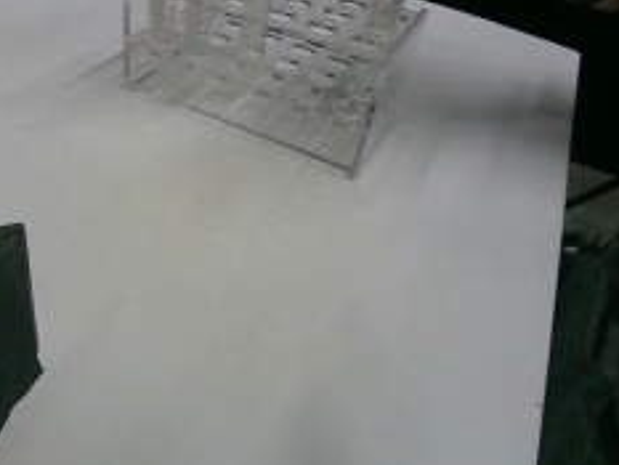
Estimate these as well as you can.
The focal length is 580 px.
### Find the distance between the spot at (333, 17) and the camera. Answer in millimeters. Number only.
315

### How far would I have to move to get from the spot at (383, 282) to the spot at (51, 35) in a straight line in millimeters? Number only.
285

### For this image, determine the depth of the spot at (437, 160). Answer in millimeters. Number only.
355

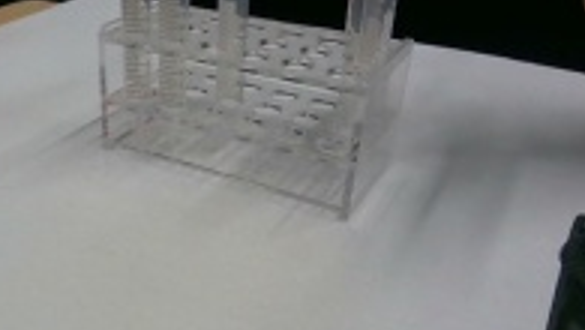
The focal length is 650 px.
### Find the distance between the spot at (223, 304) and the camera. Answer in millimeters. Number only.
273

### How far would I have to move to get from the spot at (118, 175) to the spot at (61, 109) in a straight line in millimeters? Number only.
103

### For this image, determine the depth of the spot at (523, 259). Answer in millimeters. Number only.
326

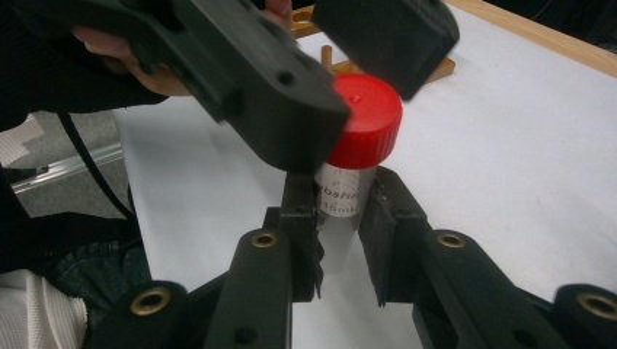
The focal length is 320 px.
### Find the distance between the spot at (418, 303) and the camera. Answer in millimeters. Number only.
77

### How far would I have to move to get from the spot at (165, 189) to the spot at (592, 114) in a straight line in millimeters? Number only.
413

### For this image, determine the depth of the spot at (592, 114). Answer in millimeters. Number only.
312

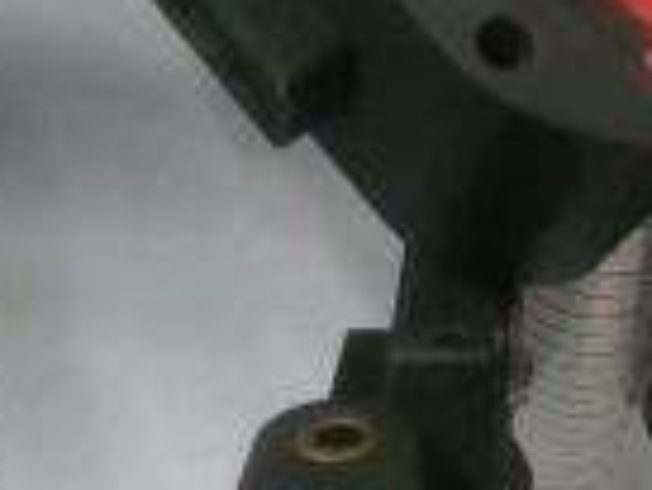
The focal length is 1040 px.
### Find the distance between the spot at (402, 468) and the camera. Answer in millimeters. Number only.
67

### How far would I have to move to get from the spot at (49, 49) to the spot at (45, 397) in a straight line in millimeters? Number only.
121

### For this image, determine the depth of the spot at (88, 425). Answer in millimeters. Number only.
243

